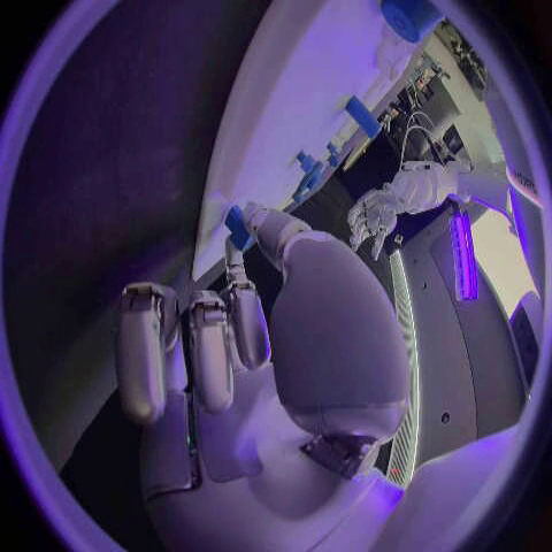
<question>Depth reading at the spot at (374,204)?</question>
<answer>315 mm.</answer>
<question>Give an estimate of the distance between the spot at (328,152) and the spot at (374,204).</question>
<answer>164 mm.</answer>
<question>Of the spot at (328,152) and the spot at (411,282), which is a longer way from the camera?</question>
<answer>The spot at (411,282).</answer>
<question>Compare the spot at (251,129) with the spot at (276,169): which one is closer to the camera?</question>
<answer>The spot at (251,129).</answer>
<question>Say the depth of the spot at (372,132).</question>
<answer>102 mm.</answer>
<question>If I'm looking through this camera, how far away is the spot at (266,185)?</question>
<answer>143 mm.</answer>
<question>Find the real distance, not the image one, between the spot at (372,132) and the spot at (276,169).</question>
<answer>96 mm.</answer>
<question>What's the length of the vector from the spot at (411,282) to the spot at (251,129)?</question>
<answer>2624 mm.</answer>
